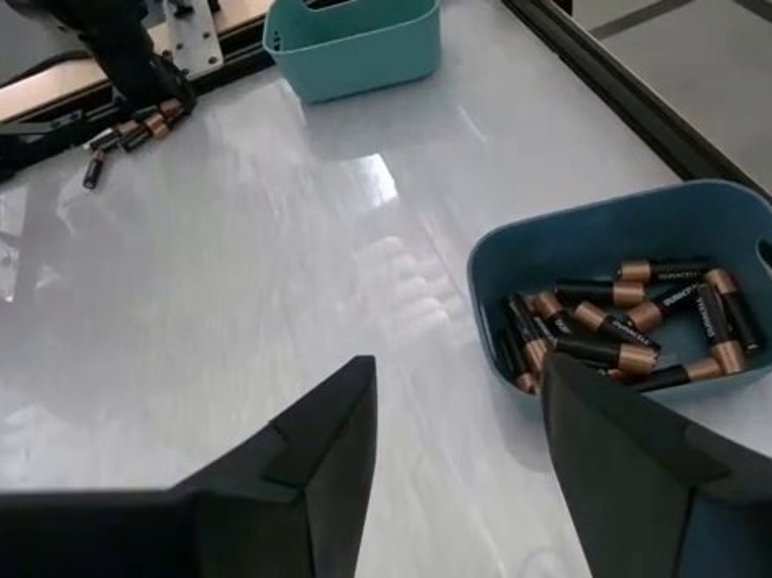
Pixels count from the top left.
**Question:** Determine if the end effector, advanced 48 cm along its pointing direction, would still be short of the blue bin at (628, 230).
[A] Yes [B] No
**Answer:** [B]

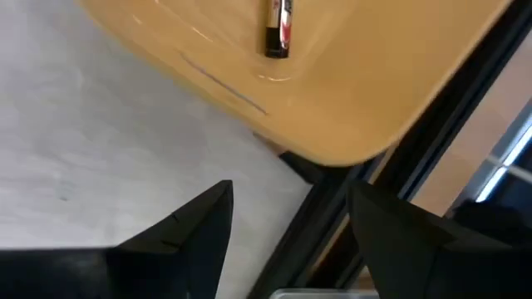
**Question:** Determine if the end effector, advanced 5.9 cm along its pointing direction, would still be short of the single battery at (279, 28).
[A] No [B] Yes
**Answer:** [A]

